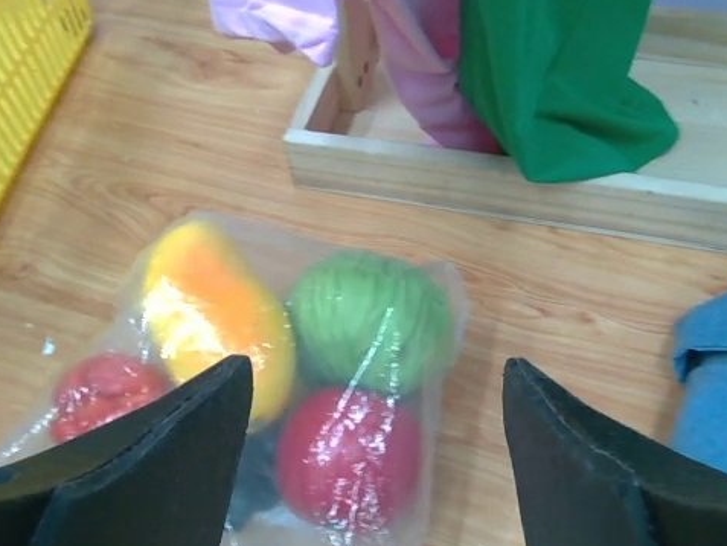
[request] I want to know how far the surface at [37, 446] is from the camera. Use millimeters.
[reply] 390 mm
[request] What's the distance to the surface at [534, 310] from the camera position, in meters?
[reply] 0.415 m
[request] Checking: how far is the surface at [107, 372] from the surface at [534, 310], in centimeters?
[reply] 27.5 cm
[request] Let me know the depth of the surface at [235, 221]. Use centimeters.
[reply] 48.5 cm
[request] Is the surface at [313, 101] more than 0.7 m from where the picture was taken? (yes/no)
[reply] no
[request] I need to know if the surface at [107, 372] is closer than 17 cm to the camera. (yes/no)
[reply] no
